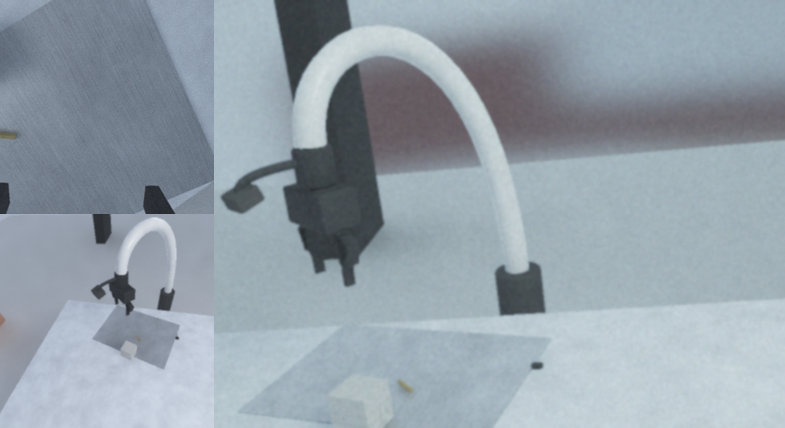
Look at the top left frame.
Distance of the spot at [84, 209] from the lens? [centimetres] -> 36.0 centimetres
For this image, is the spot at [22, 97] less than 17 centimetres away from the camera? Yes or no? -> no
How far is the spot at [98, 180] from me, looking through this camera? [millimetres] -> 347 millimetres
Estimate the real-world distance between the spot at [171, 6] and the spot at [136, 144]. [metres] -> 0.164 metres
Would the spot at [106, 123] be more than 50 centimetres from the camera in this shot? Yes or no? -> no
